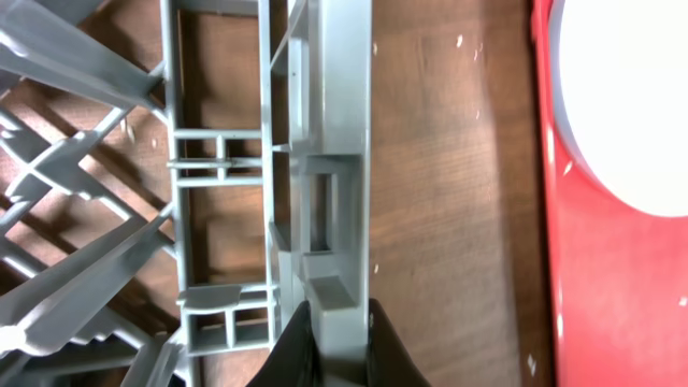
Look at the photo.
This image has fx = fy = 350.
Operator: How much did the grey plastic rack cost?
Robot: The photo can't tell us that.
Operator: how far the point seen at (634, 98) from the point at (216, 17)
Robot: 24.0cm
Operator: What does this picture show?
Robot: A close-up of a grey plastic rack on a brown wood-look surface, with a dark gripper at the bottom edge and a red object holding a round white item on the right.
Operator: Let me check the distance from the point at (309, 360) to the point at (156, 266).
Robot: 11.5cm
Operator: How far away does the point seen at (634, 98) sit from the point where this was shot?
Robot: 21.0cm
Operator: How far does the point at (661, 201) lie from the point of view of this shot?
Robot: 21.5cm
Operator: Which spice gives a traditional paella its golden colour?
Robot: Saffron
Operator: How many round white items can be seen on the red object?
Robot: One
